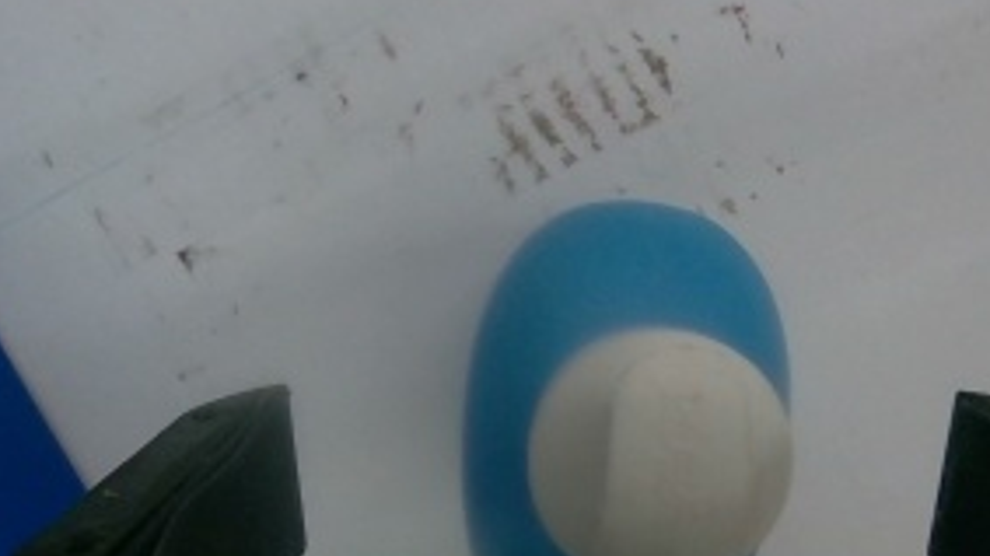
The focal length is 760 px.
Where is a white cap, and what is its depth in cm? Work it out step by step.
Pixel: (659, 435)
Edges: (529, 459), (788, 459)
Span in pixels = 788 − 529 = 259 px
Actual span ≈ 3.1 cm
Distance = focal length × actual span ÷ span in pixels = 760 × 3.1 ÷ 259 = 9.1 cm
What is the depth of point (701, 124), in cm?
27.1
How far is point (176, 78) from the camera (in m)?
0.263
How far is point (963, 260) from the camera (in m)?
0.281
